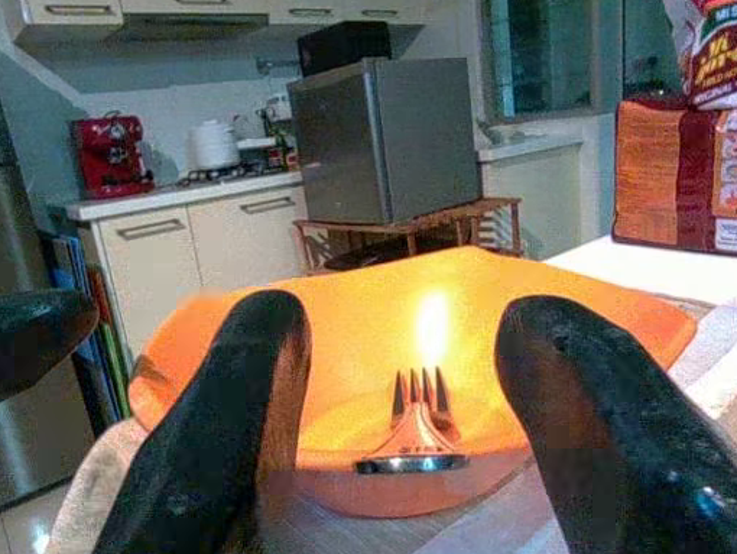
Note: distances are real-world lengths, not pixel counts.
Work out how far pixel column 519, row 376 is from pixel column 499, row 368.
0.010 metres.

is pixel column 366, row 525 closer than 0.4 metres to the camera
(A) No
(B) Yes
B

How far away does pixel column 156, row 350 sit from the point where this was shot?
(A) 0.226 metres
(B) 0.120 metres
A

Please give distance of pixel column 156, row 350 from pixel column 685, row 407.
(A) 1.525 metres
(B) 0.198 metres
(C) 0.773 metres
(D) 0.391 metres
B

